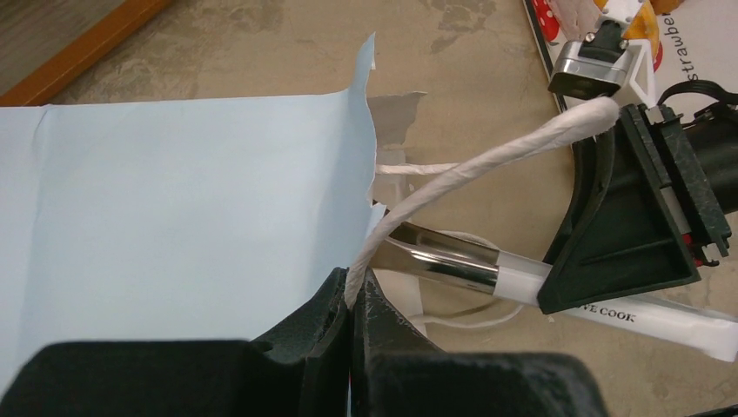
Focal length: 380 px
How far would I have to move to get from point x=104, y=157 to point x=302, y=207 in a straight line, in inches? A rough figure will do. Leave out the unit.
7

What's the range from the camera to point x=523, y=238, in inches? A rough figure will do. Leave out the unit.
13

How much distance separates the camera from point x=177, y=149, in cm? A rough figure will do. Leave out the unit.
33

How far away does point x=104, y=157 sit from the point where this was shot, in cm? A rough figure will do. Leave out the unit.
33

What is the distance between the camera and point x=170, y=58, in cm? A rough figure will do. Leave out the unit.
34

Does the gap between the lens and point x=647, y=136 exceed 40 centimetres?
Nope

